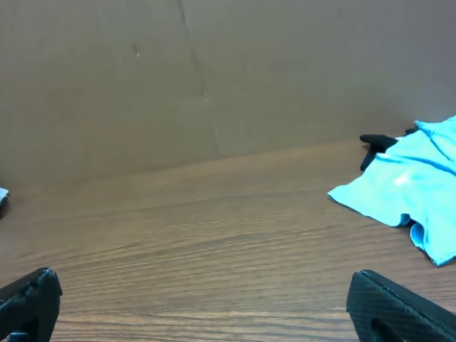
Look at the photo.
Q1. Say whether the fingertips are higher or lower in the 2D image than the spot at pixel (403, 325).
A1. In the 2D image, the fingertips appear higher than the spot at pixel (403, 325).

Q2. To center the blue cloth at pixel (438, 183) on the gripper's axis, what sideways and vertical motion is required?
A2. The sideways and vertical offset from the gripper's axis to the blue cloth at pixel (438, 183) is 11.3 inches to the right and 3.9 inches down.

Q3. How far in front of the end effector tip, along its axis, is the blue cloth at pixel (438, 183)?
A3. The forward offset of the blue cloth from the gripper's fingertips along the gripper's pointing direction is 10.6 inches.

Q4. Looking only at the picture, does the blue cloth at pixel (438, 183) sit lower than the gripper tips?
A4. No.

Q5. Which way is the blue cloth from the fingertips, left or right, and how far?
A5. The sideways correction needed to align the end effector with the blue cloth is 11.3 inches to the right.

